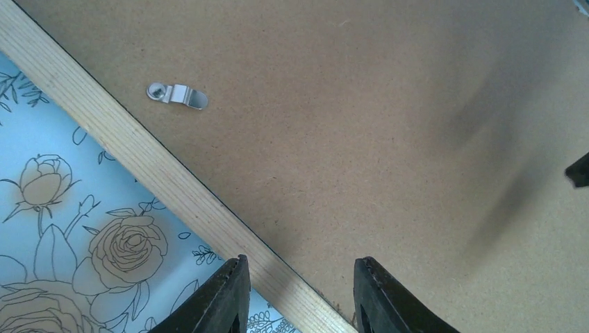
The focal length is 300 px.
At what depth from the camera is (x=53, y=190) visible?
11.1 cm

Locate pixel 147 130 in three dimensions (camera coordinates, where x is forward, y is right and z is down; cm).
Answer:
(11.0, -5.4, -1.3)

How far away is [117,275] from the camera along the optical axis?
4.40 inches

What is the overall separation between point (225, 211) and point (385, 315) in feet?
0.22

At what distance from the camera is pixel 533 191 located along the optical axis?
0.17 meters

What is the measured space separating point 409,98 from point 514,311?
0.12 meters

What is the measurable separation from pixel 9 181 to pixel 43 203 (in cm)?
1.4

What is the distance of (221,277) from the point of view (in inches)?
3.01

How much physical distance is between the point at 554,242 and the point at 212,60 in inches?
8.25

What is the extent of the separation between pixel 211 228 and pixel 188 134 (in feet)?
0.13

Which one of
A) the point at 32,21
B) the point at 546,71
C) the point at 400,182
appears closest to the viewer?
the point at 32,21

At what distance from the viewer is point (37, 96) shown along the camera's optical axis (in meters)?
0.12

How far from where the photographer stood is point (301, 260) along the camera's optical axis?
0.12 meters

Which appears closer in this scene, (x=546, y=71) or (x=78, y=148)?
(x=78, y=148)

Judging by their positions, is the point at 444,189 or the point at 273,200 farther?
the point at 444,189

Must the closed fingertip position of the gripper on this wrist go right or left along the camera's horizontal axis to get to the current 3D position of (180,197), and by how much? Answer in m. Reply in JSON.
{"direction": "left", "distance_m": 0.042}

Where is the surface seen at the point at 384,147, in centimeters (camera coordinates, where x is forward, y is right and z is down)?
(14.6, 4.3, -0.9)

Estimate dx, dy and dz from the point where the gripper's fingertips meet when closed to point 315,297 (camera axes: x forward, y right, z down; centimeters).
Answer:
(1.8, 0.6, 1.6)

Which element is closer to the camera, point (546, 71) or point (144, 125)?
point (144, 125)

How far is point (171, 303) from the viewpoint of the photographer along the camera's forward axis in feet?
0.38

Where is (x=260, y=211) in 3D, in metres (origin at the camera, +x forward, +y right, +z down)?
(0.121, -0.014, 0.019)

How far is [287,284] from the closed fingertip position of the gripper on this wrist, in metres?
0.02

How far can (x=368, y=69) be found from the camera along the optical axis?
0.501 feet

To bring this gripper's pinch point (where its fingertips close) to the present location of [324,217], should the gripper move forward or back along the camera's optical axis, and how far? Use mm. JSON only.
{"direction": "forward", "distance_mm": 34}

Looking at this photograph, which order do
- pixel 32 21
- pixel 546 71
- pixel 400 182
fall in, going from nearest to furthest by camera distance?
1. pixel 32 21
2. pixel 400 182
3. pixel 546 71

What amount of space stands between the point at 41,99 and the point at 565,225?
275 mm

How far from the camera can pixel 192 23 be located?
0.423 feet
